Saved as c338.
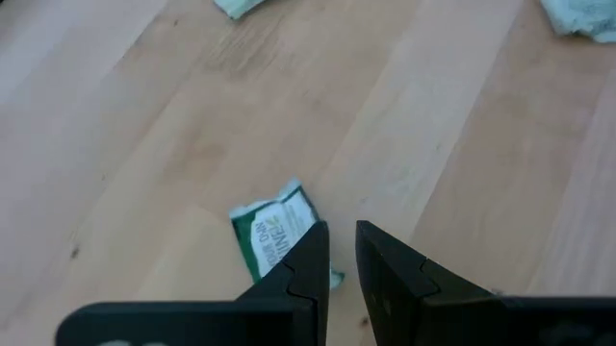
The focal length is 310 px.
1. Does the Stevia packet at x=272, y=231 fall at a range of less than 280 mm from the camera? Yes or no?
yes
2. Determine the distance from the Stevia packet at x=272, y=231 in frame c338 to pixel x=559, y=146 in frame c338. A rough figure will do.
My estimate is 130 mm.
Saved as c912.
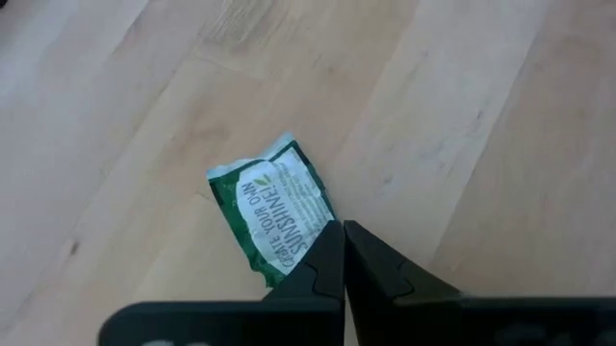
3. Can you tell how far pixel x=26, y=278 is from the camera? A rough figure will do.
I'd estimate 132 mm.
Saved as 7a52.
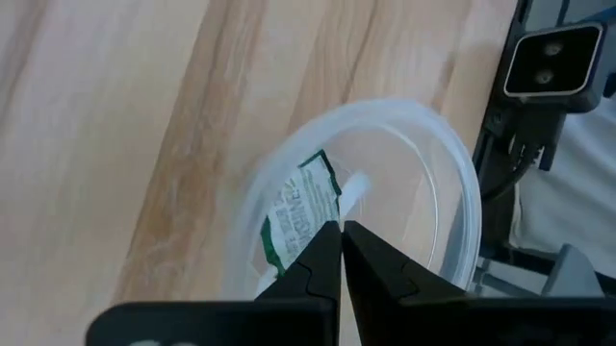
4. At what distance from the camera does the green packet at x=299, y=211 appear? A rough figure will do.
About 133 mm.
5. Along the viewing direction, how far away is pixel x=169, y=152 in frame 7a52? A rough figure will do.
Approximately 113 mm.
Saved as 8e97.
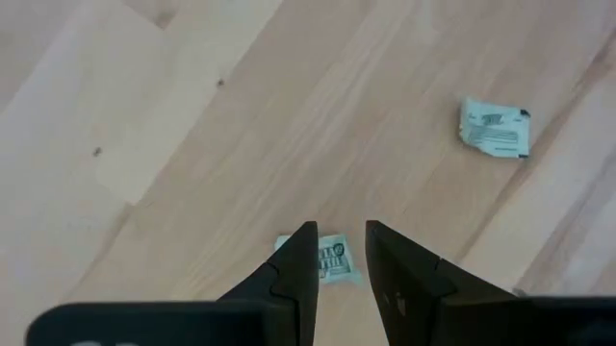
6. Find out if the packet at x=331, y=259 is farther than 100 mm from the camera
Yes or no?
yes
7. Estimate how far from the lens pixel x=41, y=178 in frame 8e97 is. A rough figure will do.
Somewhere near 181 mm.
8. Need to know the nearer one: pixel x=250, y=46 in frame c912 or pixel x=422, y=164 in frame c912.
Pixel x=422, y=164 in frame c912.
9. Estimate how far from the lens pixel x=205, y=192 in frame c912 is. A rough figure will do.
Looks like 123 mm.
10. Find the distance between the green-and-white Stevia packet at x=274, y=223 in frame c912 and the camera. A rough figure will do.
108 mm or so.
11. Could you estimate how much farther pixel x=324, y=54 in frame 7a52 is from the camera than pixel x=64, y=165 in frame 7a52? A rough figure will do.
Pixel x=324, y=54 in frame 7a52 is 42 mm farther back.
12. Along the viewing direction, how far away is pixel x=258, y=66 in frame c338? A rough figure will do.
Its depth is about 167 mm.
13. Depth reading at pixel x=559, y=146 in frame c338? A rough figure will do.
About 134 mm.
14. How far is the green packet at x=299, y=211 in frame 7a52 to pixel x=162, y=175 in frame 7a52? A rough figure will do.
Somewhere around 56 mm.
